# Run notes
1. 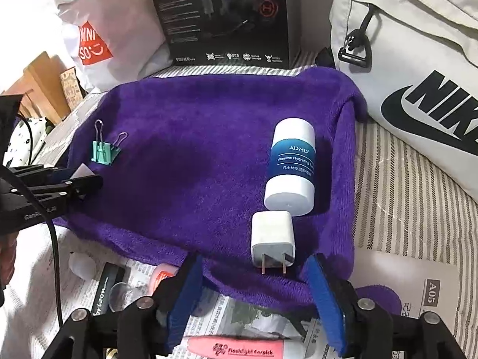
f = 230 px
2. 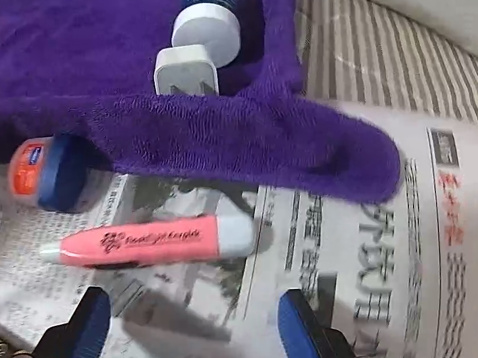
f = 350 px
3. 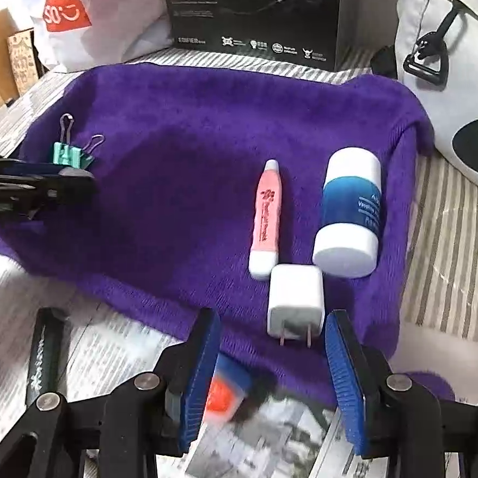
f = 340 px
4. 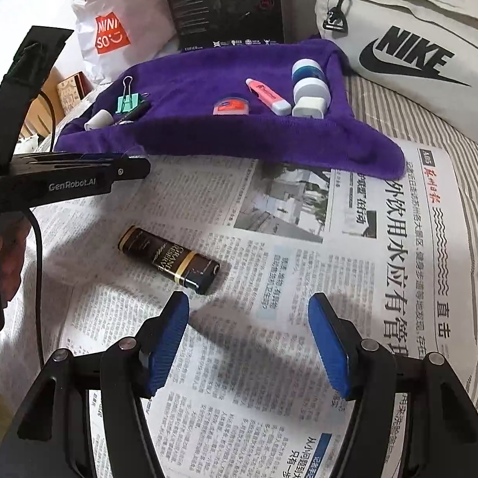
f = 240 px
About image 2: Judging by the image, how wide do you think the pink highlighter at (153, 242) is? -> 0.7 in.
